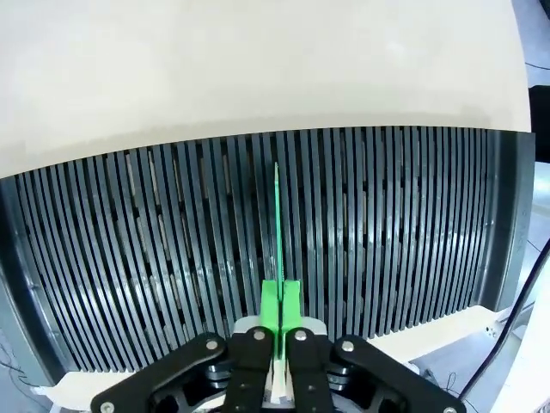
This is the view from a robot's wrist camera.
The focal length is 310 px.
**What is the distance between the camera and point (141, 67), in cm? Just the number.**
18.7

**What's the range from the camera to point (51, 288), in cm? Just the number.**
19.3

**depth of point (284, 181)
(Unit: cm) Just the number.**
20.1

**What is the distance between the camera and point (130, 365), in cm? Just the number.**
21.9

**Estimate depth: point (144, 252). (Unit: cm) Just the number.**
20.1

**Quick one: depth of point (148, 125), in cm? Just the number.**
19.9

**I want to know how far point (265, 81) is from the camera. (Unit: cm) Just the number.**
20.4

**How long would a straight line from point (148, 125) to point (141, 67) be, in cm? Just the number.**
4.3

